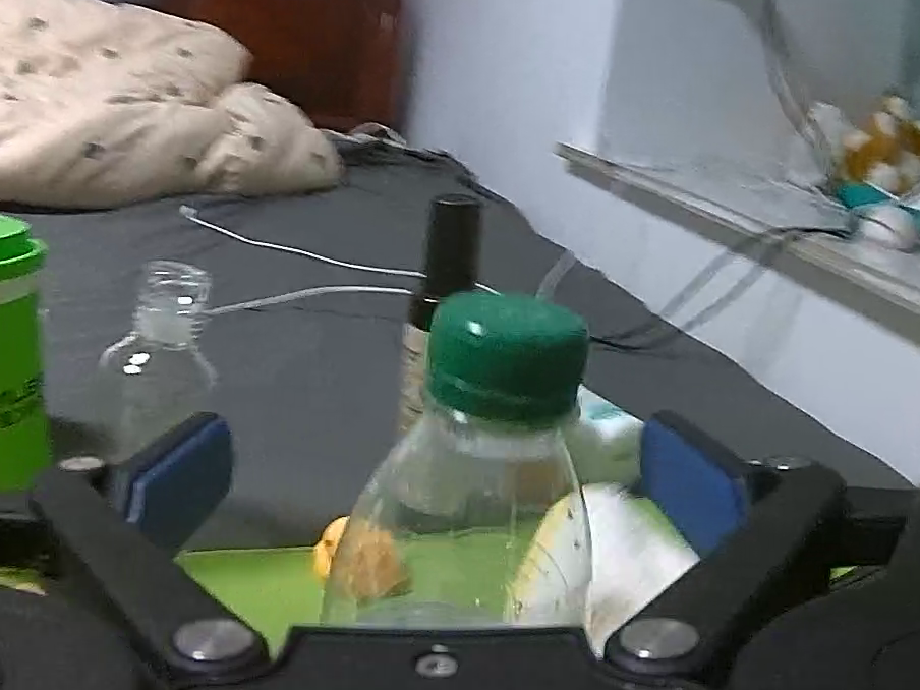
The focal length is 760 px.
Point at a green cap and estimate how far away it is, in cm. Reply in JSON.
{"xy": [505, 358], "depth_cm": 13.7}
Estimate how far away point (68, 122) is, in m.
0.982
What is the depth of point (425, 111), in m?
2.089
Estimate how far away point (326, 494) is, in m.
0.463
